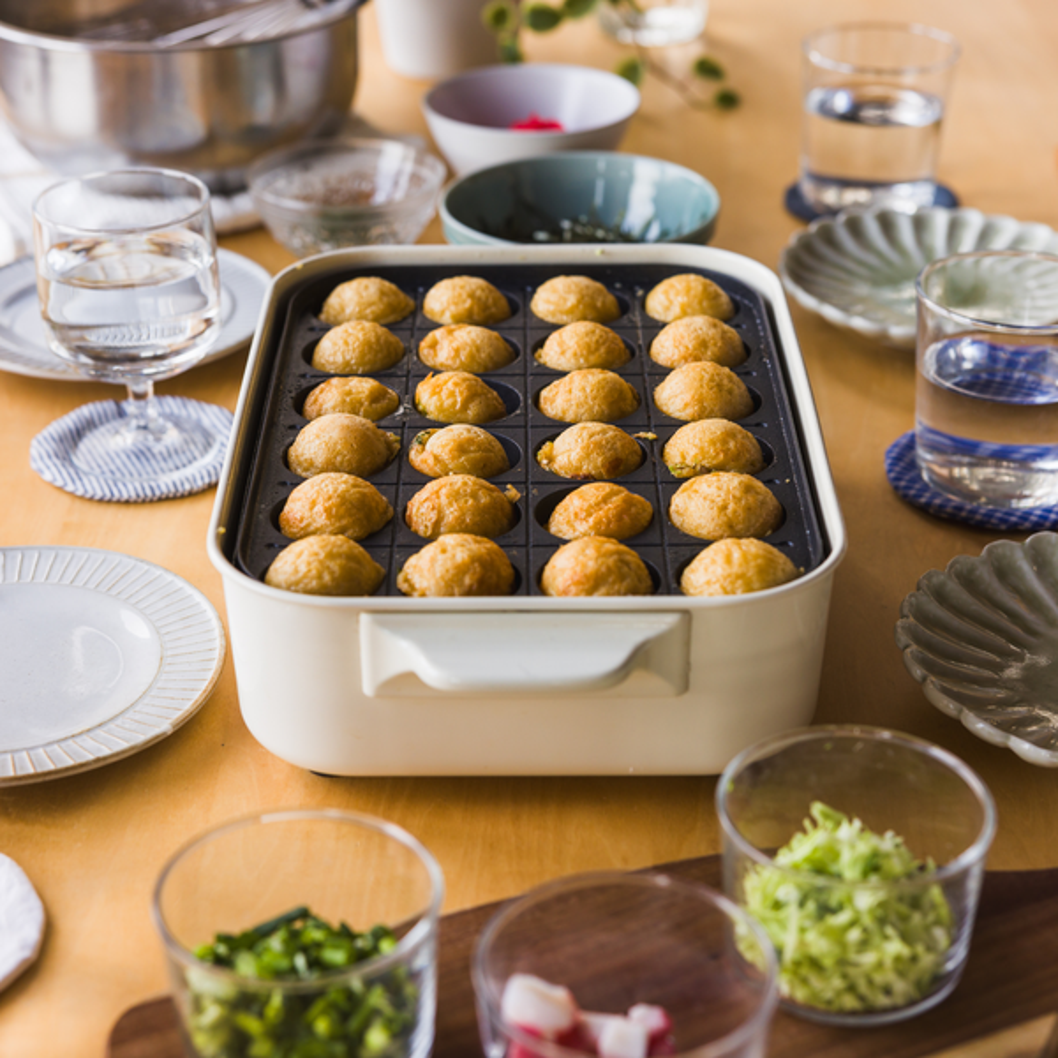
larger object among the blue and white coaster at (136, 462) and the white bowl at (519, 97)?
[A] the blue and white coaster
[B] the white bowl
B
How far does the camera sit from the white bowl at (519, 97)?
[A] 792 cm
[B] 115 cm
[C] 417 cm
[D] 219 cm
B
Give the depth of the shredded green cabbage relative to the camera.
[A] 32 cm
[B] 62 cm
B
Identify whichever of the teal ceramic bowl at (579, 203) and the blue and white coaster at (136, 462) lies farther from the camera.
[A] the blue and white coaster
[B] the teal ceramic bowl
B
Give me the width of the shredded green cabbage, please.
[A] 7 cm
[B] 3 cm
A
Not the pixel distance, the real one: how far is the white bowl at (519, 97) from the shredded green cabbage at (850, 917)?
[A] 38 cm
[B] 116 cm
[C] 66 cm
C
